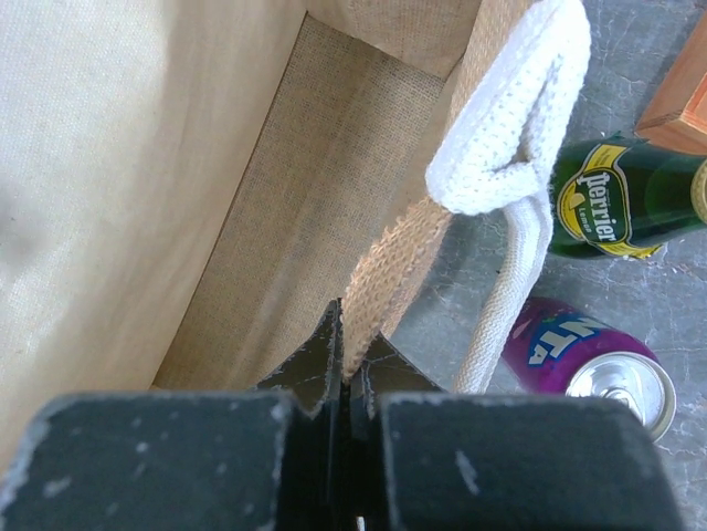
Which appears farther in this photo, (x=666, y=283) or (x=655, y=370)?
(x=666, y=283)

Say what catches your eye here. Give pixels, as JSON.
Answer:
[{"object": "green glass bottle", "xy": [623, 205]}]

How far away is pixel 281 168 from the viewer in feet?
1.043

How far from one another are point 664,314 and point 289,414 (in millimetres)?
368

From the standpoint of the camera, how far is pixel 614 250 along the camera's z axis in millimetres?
206

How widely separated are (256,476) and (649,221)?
19.8 centimetres

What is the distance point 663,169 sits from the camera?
173 millimetres

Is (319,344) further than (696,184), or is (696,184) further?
(696,184)

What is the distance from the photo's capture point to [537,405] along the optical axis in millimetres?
33

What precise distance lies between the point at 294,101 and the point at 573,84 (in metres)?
0.263

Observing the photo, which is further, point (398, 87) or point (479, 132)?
point (398, 87)

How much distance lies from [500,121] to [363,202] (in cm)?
24.1

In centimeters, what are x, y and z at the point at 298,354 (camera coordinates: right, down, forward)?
(-1.2, 2.0, 9.7)

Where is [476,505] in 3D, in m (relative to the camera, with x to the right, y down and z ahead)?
(0.008, 0.016, 0.029)

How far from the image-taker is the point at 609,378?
8.28 inches

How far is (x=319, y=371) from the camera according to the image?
0.285ft

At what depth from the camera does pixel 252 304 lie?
333 mm

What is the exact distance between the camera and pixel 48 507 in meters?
0.029
